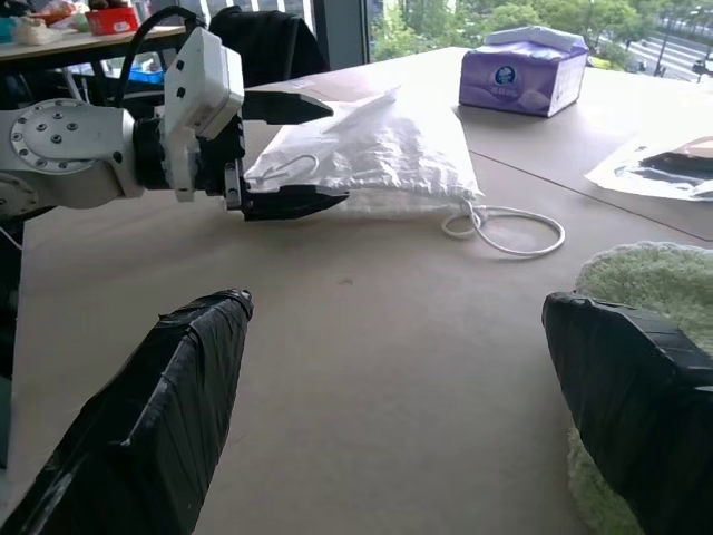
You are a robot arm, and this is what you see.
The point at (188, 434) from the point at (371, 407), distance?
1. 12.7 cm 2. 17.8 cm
1

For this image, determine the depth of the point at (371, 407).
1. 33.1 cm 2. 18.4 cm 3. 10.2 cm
2

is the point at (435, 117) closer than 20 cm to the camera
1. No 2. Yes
1

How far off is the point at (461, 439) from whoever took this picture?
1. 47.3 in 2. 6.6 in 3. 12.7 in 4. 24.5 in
2

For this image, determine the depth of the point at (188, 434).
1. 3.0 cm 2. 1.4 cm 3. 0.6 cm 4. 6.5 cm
4

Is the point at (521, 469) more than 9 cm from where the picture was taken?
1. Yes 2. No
1

